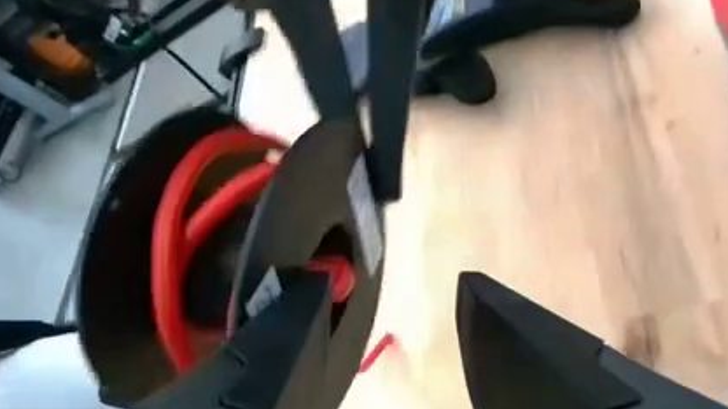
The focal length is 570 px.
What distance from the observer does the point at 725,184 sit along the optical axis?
24.1cm

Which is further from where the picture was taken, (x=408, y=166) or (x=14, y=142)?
(x=14, y=142)

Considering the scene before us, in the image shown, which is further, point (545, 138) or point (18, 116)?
point (18, 116)

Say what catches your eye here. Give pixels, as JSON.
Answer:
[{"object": "red cord", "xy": [207, 215]}]

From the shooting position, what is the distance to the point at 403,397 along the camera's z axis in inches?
11.27

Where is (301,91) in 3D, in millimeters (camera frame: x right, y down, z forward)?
(-51, -93, 460)

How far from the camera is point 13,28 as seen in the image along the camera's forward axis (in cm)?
63.5

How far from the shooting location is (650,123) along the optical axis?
27.2 cm

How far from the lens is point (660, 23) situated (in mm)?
292

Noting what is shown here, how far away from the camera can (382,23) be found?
12.7 cm

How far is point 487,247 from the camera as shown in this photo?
295 mm

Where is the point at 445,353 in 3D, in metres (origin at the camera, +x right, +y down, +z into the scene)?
(0.040, 0.074, 0.283)

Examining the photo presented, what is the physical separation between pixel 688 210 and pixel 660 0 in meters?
0.12

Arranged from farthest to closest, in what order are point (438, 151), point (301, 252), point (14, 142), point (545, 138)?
point (14, 142)
point (438, 151)
point (545, 138)
point (301, 252)

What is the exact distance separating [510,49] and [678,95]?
105 mm

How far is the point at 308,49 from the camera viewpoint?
0.13 meters

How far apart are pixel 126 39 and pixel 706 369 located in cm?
70.1

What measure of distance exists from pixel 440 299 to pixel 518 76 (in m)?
0.14
